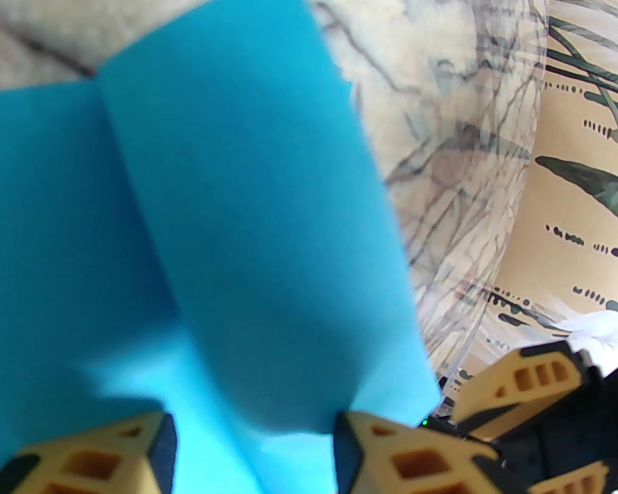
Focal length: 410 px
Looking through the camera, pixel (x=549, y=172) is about 57 cm away.
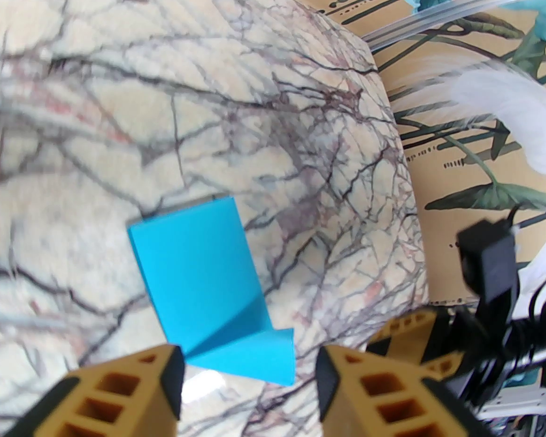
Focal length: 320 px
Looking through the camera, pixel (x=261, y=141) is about 30 cm away.
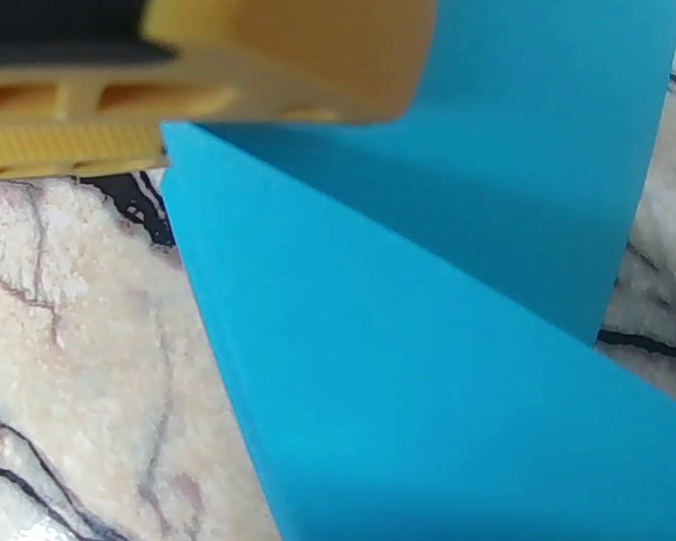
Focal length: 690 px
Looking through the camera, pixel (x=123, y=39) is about 3 cm away.
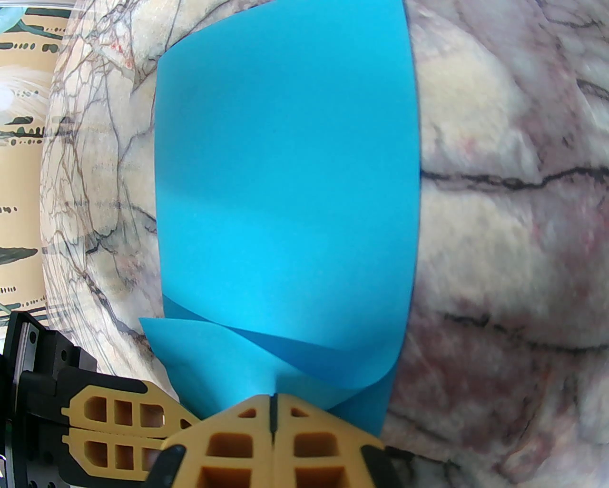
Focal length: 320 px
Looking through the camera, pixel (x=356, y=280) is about 7 cm away.
